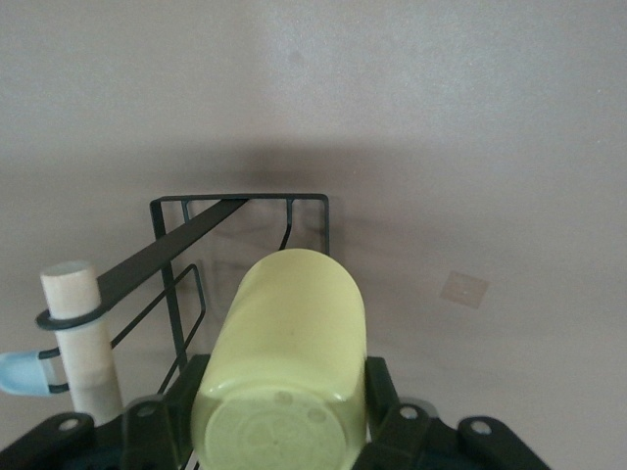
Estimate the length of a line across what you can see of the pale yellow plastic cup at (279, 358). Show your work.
Real size ≈ 5.4 cm
Opposite edges: (210, 358), (363, 360)
Apparent size = sqrt((363 - 210)^2 + (360 - 358)^2) = 153 px
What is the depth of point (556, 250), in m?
0.262
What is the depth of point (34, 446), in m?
0.094
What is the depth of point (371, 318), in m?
0.295
